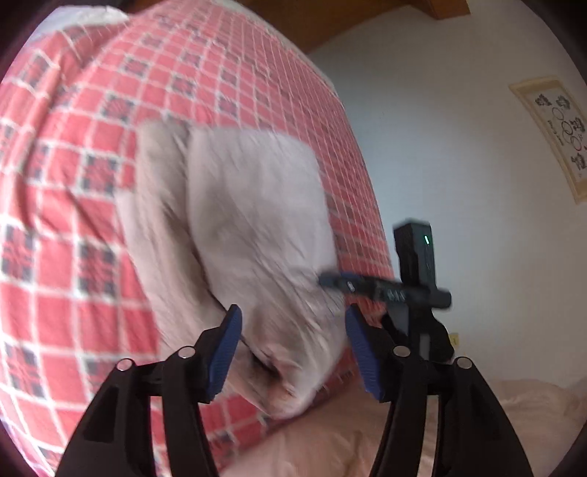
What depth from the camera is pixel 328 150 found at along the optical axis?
0.607 meters

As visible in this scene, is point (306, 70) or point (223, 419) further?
point (306, 70)

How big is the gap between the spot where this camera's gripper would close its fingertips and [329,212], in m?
0.377

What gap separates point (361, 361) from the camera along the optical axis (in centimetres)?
8.4

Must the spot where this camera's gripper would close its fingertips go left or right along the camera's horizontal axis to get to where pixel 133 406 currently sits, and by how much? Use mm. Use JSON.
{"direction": "left", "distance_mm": 50}

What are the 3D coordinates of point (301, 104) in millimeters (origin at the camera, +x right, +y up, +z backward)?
(23, 426, -565)

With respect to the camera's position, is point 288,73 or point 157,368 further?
point 288,73

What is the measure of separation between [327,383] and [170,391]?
359mm

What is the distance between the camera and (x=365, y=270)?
22.12 inches

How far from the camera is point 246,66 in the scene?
15.82 inches

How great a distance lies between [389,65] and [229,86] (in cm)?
180.8

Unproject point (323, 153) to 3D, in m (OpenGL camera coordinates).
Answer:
(0.081, 0.258, -0.565)

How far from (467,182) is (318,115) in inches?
38.14

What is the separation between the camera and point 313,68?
807 millimetres

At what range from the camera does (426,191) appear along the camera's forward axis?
1.137 m

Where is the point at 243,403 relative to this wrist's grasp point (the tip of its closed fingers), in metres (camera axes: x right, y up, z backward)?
(-0.059, -0.148, -0.088)

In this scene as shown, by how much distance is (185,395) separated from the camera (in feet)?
0.168

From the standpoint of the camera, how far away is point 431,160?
1.112 m

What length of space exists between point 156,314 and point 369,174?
1.466 meters

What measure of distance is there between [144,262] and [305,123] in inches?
20.87

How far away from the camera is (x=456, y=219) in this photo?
3.343 ft

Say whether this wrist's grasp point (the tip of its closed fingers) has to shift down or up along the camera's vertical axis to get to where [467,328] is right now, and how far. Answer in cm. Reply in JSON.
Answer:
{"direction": "down", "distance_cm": 41.8}

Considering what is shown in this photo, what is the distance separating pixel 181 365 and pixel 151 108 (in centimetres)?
30.8

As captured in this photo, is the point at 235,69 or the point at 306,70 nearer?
the point at 235,69

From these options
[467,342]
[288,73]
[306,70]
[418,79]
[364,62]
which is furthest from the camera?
[364,62]

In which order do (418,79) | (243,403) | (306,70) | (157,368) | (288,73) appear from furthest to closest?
(418,79)
(306,70)
(288,73)
(243,403)
(157,368)

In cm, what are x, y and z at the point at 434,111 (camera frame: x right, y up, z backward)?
(94.0, 92.0, -107.8)
